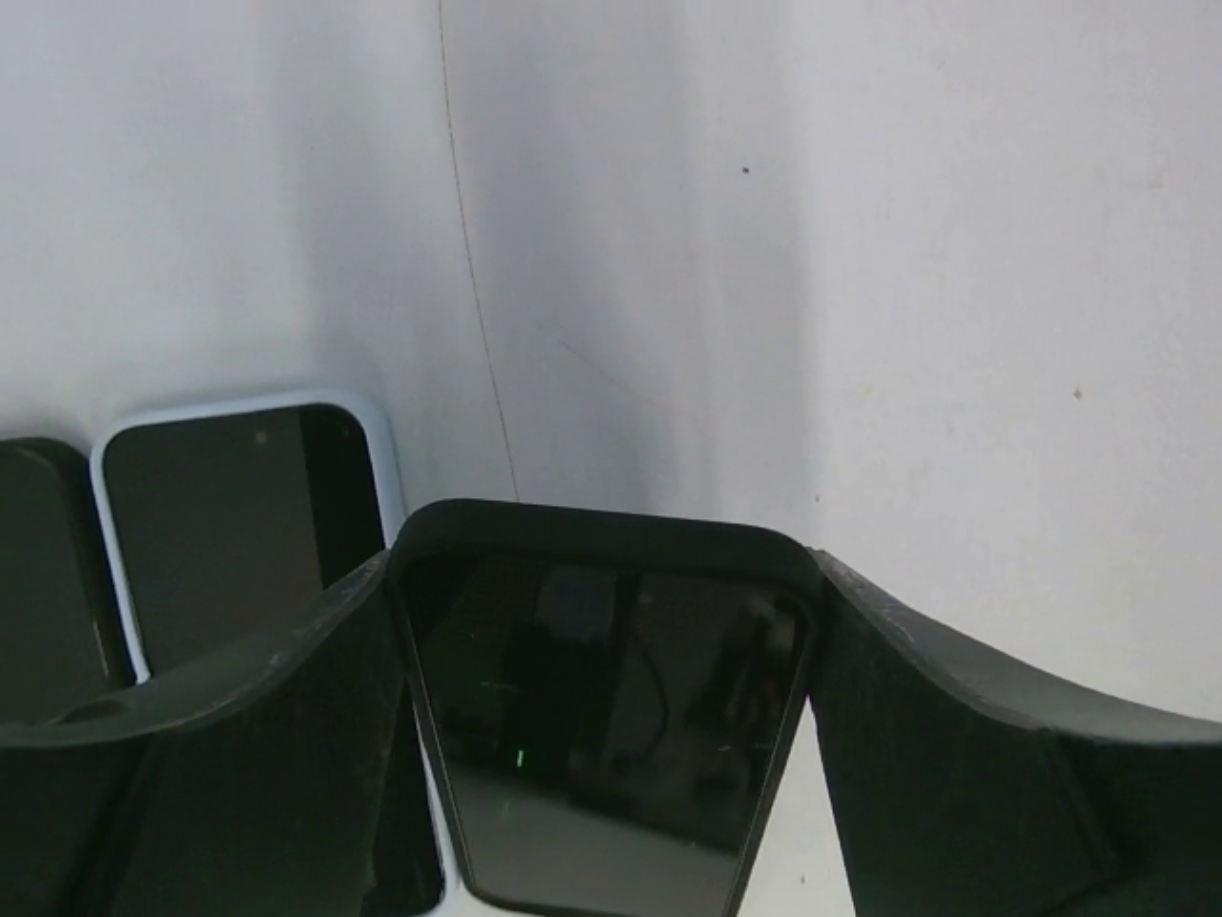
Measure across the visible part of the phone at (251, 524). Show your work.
Actual span ≈ 7.4 cm
Opposite edges: (109, 553), (397, 495)
Span in pixels = √((397 - 109)² + (553 - 495)²) = 294 px
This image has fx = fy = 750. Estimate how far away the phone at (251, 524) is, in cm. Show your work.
Distance = focal length × actual span / span in pixels = 750 × 7.4 / 294 = 18.9 cm
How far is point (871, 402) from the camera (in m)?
0.20
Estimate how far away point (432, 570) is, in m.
0.12
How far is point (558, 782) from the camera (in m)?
0.15
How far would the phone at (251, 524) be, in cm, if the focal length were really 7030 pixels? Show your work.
Distance = focal length × actual span / span in pixels = 7030 × 7.4 / 294 = 176.9 cm
